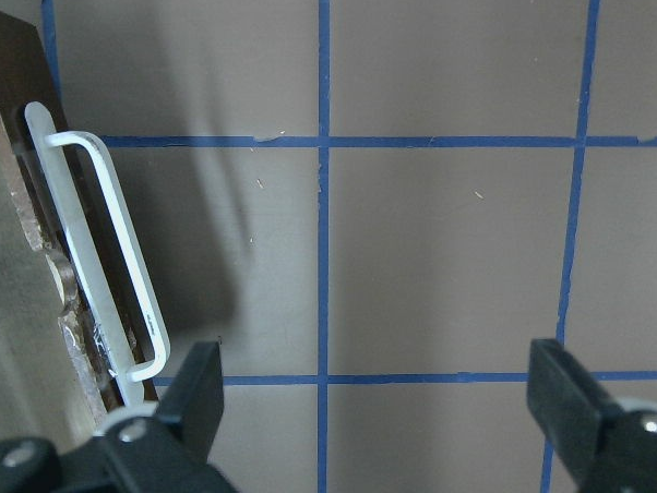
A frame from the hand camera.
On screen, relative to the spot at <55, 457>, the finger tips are higher.
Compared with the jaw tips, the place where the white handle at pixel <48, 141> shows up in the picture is higher.
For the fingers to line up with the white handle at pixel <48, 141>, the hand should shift 18.7 cm to the left.
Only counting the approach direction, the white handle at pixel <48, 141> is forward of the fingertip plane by 15.7 cm.
